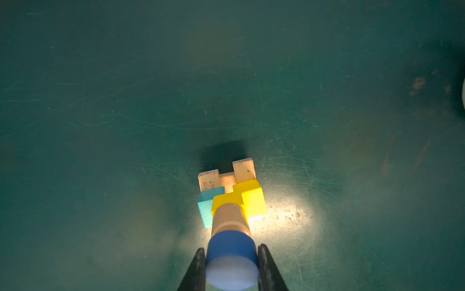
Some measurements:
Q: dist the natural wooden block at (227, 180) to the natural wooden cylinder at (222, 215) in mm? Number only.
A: 79
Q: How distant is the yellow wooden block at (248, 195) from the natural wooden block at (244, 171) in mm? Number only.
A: 34
